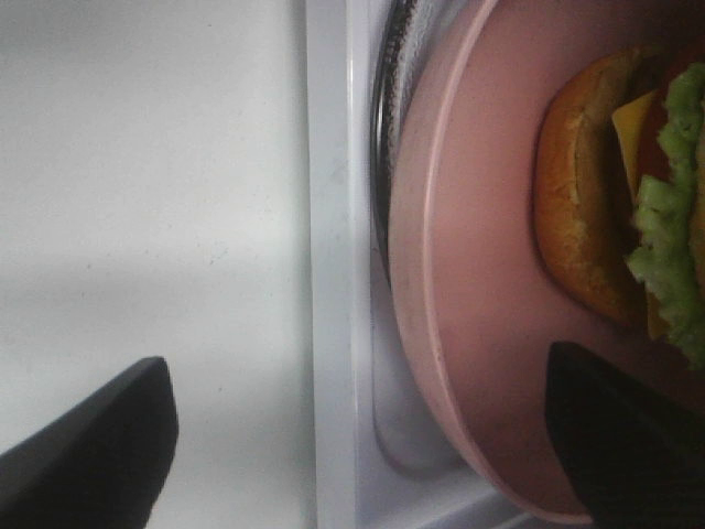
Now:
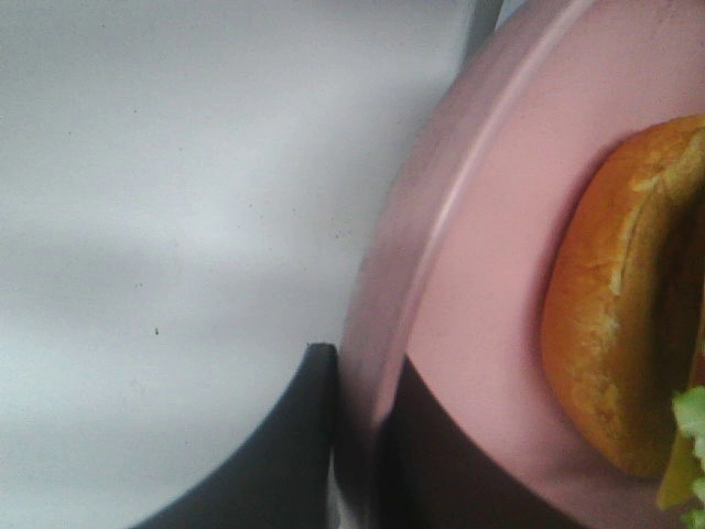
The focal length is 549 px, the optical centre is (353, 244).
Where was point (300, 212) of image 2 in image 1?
[174, 263]
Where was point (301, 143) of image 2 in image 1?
[151, 187]
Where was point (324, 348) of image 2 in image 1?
on the gripper
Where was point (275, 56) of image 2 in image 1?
[87, 96]
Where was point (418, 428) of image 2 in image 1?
on the gripper
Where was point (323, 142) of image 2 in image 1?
[179, 178]
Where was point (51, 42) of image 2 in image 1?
out of view
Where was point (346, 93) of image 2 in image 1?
[192, 115]
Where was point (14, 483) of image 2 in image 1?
out of view
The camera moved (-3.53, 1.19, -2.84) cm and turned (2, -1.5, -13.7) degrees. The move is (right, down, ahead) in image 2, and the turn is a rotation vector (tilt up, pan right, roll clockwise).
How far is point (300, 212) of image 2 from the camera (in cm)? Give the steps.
Match in image 1: (174, 263)
Lens distortion: small
With the camera's turn undone = (174, 263) rotated by (-2, 1.5, 13.7) degrees = (188, 241)
Disparity in x = 188 − 300 = -112 px
Pixels from centre = 188 − 353 = -165 px
Depth = (focal length × move right − pixels from centre × move ahead) / disparity = (549 × (-3.53) − (-165) × (-2.84)) / (-112) = (-1937.97 − 468.6) / (-112) = -2406.57 / (-112) = 21.5 cm
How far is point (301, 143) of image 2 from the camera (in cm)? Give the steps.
Match in image 1: (151, 187)
Lens distortion: small
With the camera's turn undone = (151, 187) rotated by (-2, 1.5, 13.7) degrees = (185, 163)
Disparity in x = 185 − 301 = -116 px
Pixels from centre = 185 − 353 = -168 px
Depth = (focal length × move right − pixels from centre × move ahead) / disparity = (549 × (-3.53) − (-168) × (-2.84)) / (-116) = (-1937.97 − 477.12) / (-116) = -2415.09 / (-116) = 20.8 cm
